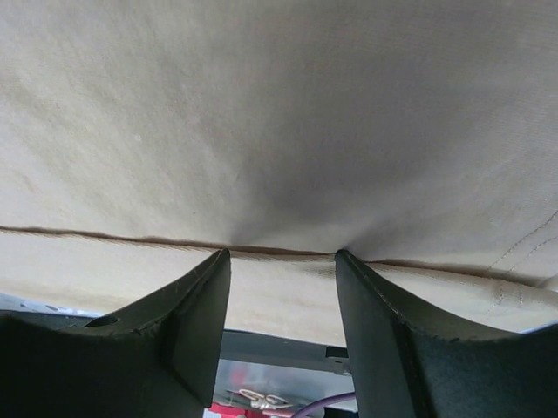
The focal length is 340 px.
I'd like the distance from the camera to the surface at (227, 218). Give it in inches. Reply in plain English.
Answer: The z-distance from the camera to the surface at (227, 218) is 5.1 in.
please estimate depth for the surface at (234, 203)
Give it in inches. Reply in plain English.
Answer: Judging by eye, the surface at (234, 203) is 4.8 in from the camera.
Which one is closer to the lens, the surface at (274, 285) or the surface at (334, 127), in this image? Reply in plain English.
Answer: Of the two, the surface at (274, 285) and the surface at (334, 127), the one nearest the camera is the surface at (334, 127).
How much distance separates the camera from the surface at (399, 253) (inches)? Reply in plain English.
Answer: The surface at (399, 253) lies at roughly 5.3 in from the camera.
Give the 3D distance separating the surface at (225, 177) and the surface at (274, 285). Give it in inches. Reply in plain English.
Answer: Between the surface at (225, 177) and the surface at (274, 285), the distance is 2.9 in.
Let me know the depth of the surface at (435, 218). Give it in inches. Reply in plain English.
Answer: The range from the camera to the surface at (435, 218) is 4.4 in.
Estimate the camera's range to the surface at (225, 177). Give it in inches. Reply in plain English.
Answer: The estimated depth of the surface at (225, 177) from the camera is 4.3 in.
